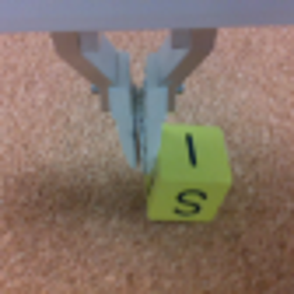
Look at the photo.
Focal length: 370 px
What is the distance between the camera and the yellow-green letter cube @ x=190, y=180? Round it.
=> 0.16 meters
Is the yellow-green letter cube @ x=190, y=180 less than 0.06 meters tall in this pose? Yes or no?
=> yes
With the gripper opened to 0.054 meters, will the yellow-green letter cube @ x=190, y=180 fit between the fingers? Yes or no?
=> yes
